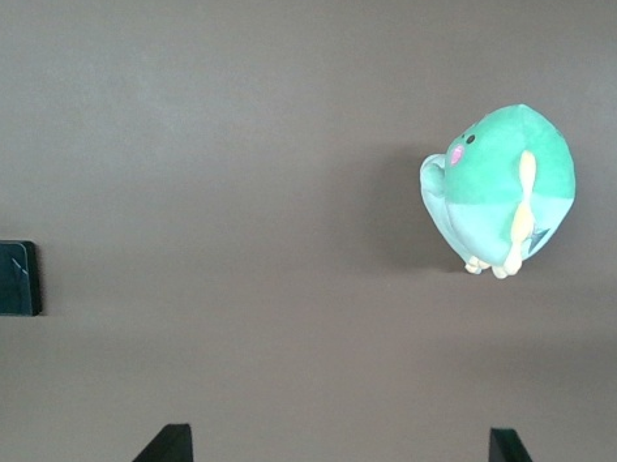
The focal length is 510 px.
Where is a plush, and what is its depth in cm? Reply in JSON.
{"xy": [498, 195], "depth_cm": 37.8}
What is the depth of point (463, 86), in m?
0.534
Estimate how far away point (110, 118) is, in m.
0.540
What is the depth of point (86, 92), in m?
0.536
